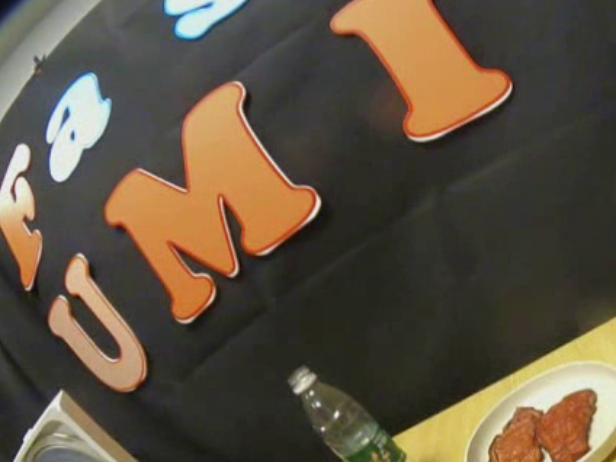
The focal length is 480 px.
camera to pixel (455, 193) distance pls
In metres, please. 0.615 meters.
From this vantage point, how far off is pixel (488, 269), in metres? 0.610 meters.
Estimate how far from the lens pixel (208, 212) is. In metres, please. 0.761 meters.
What is the distance between the camera and pixel (554, 349), in metres? 0.586 meters.
Tell me the distance between the camera and pixel (384, 130). In metres, please. 0.642 meters.
Straight-line distance, pixel (384, 130) to pixel (270, 116), in metres? 0.180 meters.
please estimate depth for pixel (270, 116)
In metres, please. 0.702 meters.
If I'm looking through this camera, how far away is pixel (480, 13), in metres? 0.576 meters.
